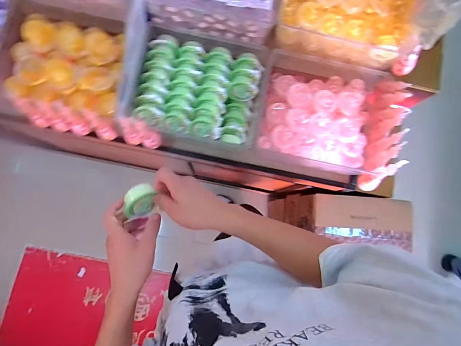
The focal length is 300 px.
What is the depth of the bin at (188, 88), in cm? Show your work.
Edge pixels: (132, 72), (254, 101)
Actual span: about 30.8 cm
Apparent span = sqrt((254 - 132)^2 + (101 - 72)^2) = 125 px
Depth = focal length * actual span / apparent span = 300 * 30.8 / 125 = 73.9 cm
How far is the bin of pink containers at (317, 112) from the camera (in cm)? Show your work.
Edge pixels: (261, 104), (392, 130)
Actual span: about 33.4 cm
Apparent span = sqrt((392 - 261)^2 + (130 - 104)^2) = 134 px
Depth = focal length * actual span / apparent span = 300 * 33.4 / 134 = 74.8 cm
